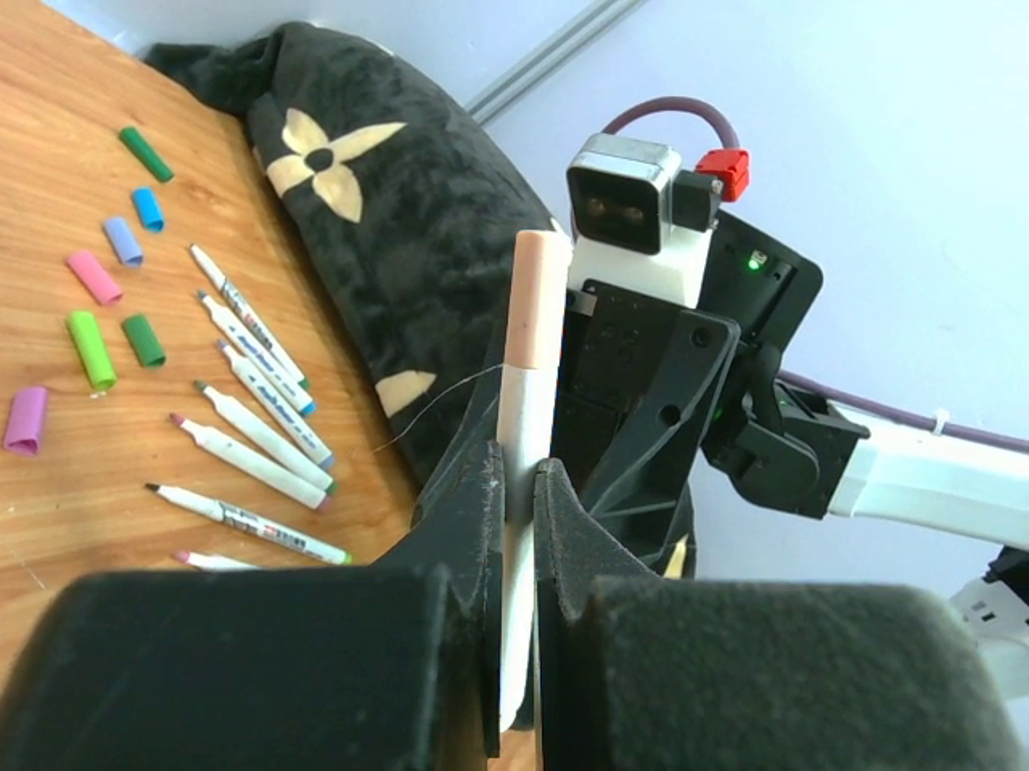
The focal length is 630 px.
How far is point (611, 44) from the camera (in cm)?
84.3
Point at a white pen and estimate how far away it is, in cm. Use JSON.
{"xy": [216, 509], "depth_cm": 32.7}
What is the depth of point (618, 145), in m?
0.25
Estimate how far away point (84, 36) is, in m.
0.49
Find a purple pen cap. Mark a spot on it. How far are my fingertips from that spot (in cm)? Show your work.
Where the fingertips would meet: pixel (521, 469), depth ≈ 14.9 cm
Purple pen cap: pixel (26, 418), depth ≈ 26.6 cm
Forward = object depth - fingertip depth = 26.6 - 14.9 = 11.7 cm
Right of the fingertips ≈ -21.3 cm
Down from the fingertips ≈ -0.7 cm
Straight-line distance = √(forward² + right² + down²) = √(11.7² + (-21.3)² + (-0.7)²) = 24.3 cm
